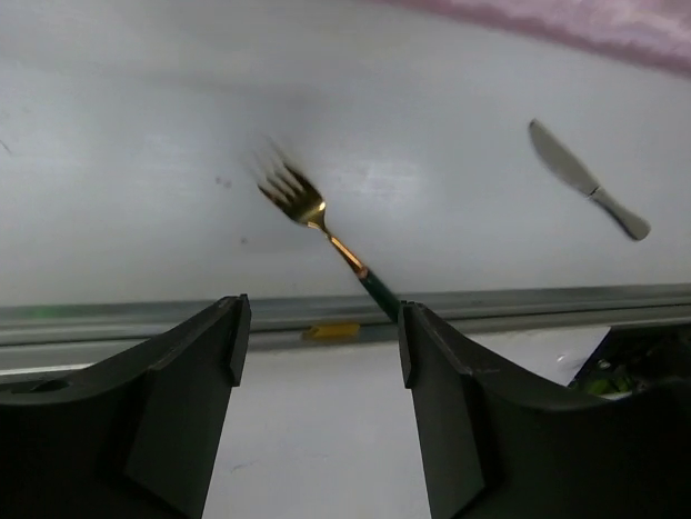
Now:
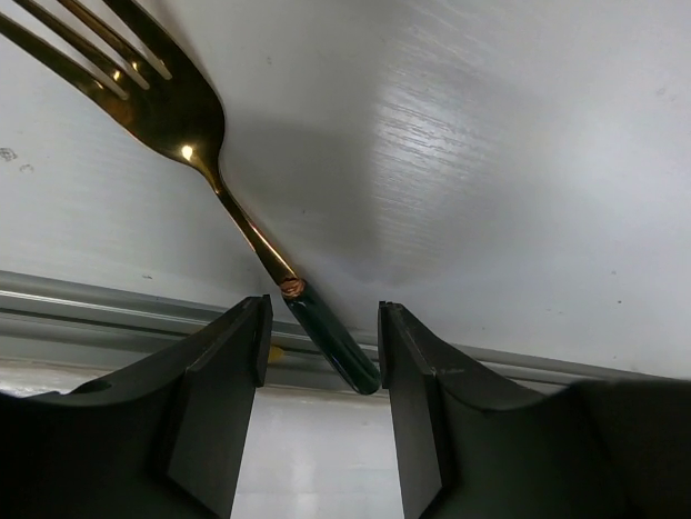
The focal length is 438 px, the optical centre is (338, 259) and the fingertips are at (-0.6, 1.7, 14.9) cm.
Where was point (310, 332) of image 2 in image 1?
[376, 299]
